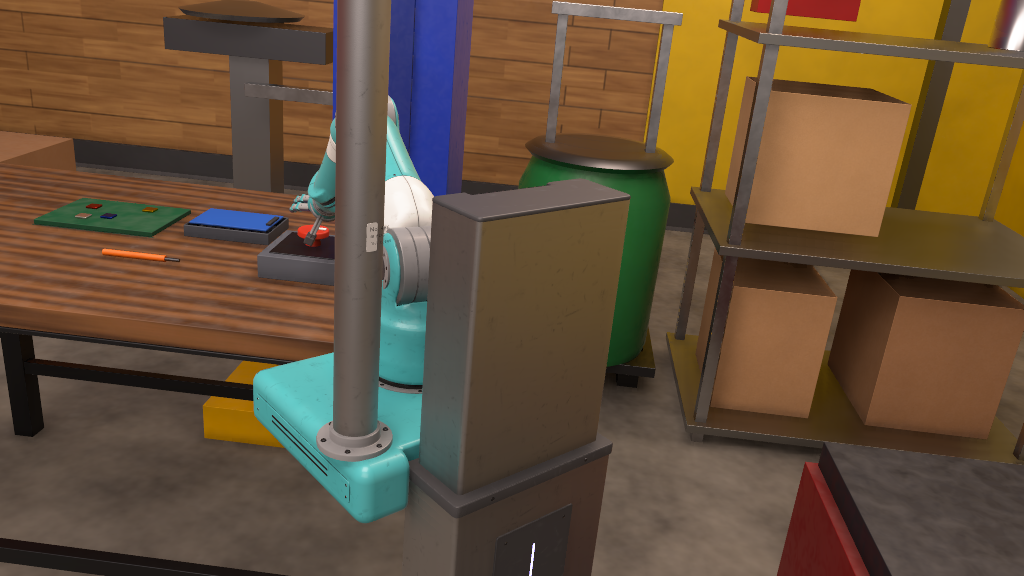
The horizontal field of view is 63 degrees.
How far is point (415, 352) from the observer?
1.102m

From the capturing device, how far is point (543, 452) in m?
1.013

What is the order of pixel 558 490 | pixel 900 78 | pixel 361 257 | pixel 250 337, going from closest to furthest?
1. pixel 361 257
2. pixel 558 490
3. pixel 250 337
4. pixel 900 78

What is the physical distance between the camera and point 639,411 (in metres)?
3.089

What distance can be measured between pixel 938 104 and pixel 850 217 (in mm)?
1776

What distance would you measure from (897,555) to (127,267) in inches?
61.59

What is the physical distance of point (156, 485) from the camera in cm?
242.2

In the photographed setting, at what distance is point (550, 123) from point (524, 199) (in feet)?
6.973

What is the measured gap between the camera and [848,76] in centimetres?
497.6

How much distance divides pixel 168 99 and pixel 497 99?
7.056 feet

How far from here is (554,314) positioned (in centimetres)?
94.1

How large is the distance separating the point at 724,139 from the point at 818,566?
388.1 cm

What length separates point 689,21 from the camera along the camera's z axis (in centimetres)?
494.4

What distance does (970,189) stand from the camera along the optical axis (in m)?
5.147

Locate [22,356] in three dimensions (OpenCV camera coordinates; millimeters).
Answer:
(-1471, 206, 2497)

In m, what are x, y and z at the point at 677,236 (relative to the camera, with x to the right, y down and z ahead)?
(1.049, -0.327, 5.269)

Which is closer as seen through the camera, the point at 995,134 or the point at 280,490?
the point at 280,490

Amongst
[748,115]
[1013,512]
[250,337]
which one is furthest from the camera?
[748,115]

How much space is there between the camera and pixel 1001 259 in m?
2.769

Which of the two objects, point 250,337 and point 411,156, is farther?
point 411,156

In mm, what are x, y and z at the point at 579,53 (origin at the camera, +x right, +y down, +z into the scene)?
(413, -1434, 5081)

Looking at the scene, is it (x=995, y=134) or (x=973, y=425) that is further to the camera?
(x=995, y=134)

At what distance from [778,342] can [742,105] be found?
86.9cm
